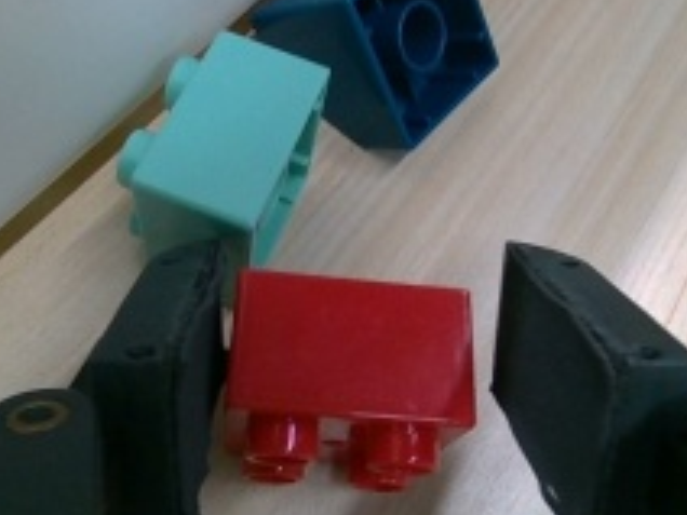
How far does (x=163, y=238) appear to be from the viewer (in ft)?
0.312

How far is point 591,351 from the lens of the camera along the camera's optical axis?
75 millimetres

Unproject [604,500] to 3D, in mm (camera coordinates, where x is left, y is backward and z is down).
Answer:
(-27, -75, 26)

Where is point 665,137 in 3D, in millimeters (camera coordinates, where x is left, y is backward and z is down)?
(-70, -157, -26)

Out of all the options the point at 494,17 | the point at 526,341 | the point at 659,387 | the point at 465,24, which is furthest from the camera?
the point at 494,17

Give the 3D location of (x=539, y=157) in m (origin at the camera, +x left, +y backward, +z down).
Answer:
(-0.040, -0.149, -0.021)

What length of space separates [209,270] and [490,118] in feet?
0.284

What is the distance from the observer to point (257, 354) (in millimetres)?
85

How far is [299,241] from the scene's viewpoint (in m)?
0.131

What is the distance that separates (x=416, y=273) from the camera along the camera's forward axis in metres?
0.132

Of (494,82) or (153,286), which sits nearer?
(153,286)

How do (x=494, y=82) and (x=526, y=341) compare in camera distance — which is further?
(x=494, y=82)

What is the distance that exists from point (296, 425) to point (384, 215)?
0.061 m

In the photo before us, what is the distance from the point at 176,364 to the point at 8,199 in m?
0.056

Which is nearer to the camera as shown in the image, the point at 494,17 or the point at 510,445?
the point at 510,445

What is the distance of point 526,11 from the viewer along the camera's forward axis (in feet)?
0.549

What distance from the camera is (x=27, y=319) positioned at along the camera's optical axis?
117 millimetres

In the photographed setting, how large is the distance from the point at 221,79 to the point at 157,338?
5.0 centimetres

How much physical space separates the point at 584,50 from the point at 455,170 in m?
0.049

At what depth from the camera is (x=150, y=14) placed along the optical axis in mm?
109

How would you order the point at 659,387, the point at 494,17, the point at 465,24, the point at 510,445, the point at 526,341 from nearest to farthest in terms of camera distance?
the point at 659,387 < the point at 526,341 < the point at 510,445 < the point at 465,24 < the point at 494,17

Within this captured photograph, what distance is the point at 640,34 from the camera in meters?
0.170

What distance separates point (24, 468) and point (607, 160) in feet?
0.427
